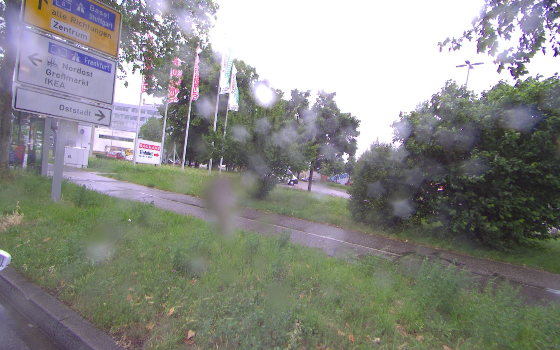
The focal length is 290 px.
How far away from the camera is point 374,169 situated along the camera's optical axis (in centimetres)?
957

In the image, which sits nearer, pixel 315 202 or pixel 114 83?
pixel 114 83

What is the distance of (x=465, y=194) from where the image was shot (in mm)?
7850

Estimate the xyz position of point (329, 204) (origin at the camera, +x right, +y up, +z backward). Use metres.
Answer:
(2.28, -0.97, -13.64)

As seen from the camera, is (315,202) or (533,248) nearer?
(533,248)

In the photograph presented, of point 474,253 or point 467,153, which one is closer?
point 474,253

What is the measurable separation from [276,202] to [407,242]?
20.6 feet

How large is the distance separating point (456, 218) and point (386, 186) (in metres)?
2.12

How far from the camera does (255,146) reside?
1244 cm

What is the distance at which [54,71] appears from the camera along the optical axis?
257 inches

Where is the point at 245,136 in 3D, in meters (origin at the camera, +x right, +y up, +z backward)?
(-1.53, 1.91, -12.29)

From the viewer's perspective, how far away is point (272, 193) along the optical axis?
1622 centimetres

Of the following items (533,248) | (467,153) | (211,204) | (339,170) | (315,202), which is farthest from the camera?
(339,170)

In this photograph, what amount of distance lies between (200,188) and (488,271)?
42.6 ft

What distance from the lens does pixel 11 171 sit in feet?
28.6

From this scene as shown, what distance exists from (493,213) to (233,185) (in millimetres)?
13676

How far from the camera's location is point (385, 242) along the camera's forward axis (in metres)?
8.01

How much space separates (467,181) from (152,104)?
28.4 ft

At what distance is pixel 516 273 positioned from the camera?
6.23 metres

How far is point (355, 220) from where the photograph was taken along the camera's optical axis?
10572 millimetres

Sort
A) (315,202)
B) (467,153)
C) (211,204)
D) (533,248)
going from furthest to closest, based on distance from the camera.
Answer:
1. (315,202)
2. (211,204)
3. (467,153)
4. (533,248)

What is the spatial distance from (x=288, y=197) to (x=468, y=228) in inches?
341

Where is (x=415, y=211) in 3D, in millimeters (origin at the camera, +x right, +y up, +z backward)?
(4210, -883, -9053)
